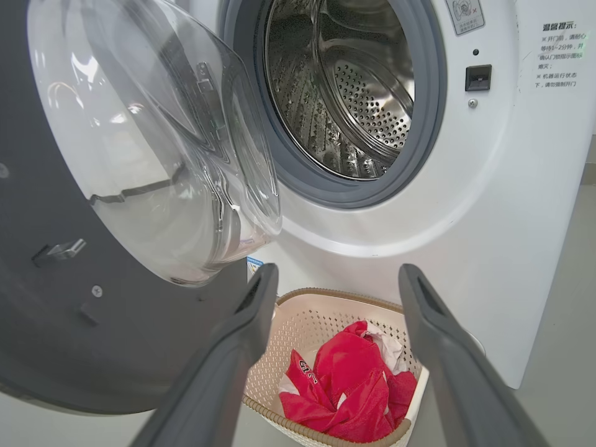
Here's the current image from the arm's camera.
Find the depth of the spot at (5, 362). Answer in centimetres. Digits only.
14.4
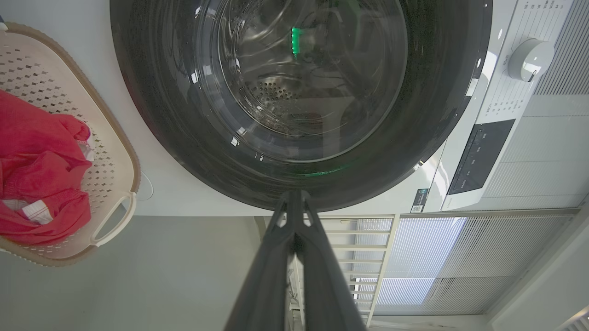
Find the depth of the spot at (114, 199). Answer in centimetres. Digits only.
37.4
